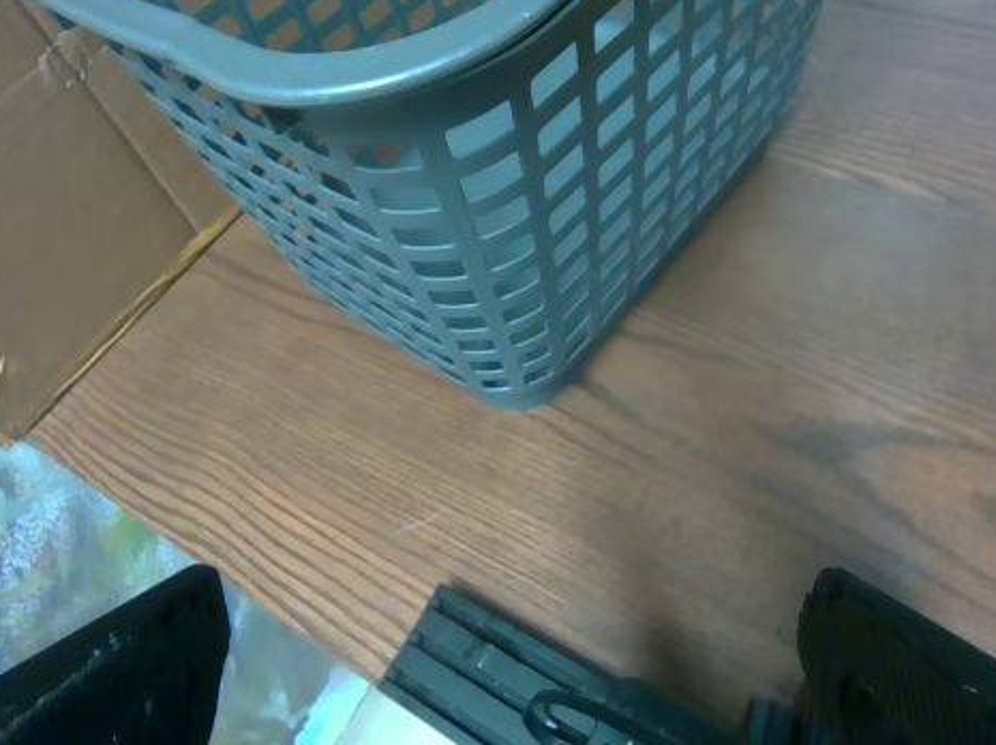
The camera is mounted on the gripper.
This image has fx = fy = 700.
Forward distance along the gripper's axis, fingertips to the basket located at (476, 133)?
0.172m
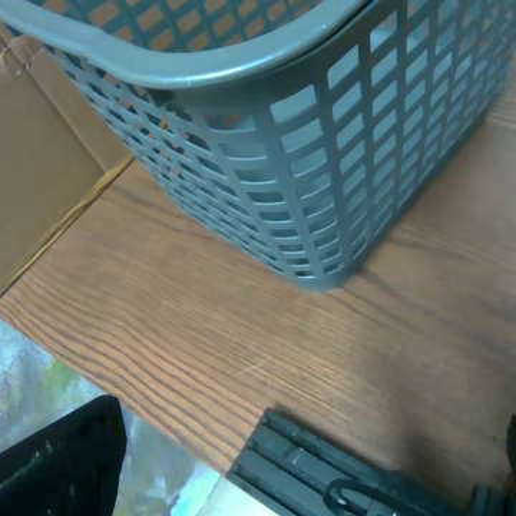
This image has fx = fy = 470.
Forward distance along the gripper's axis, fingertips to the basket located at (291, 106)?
0.171m
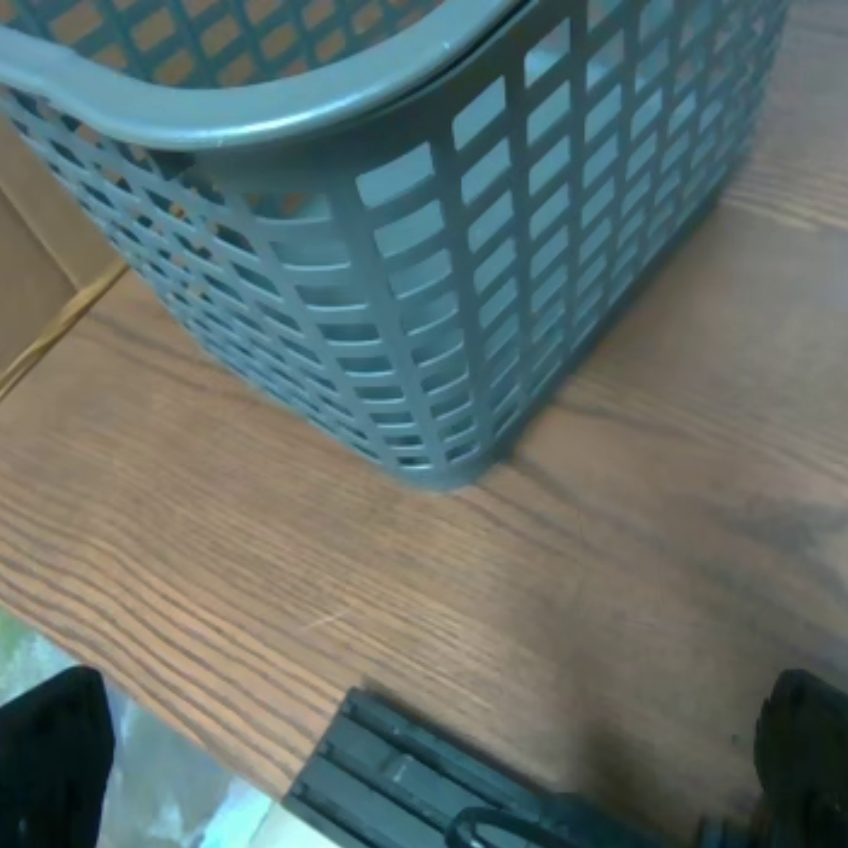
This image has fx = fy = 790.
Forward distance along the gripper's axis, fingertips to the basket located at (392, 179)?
0.172m
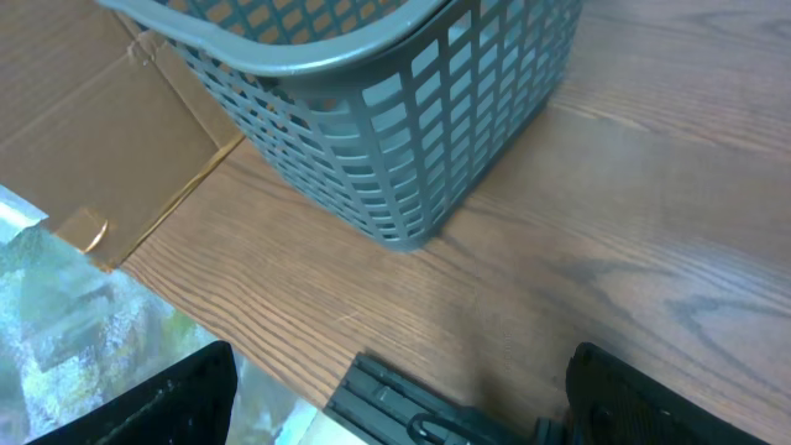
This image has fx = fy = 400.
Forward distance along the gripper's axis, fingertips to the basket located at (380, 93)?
0.171m
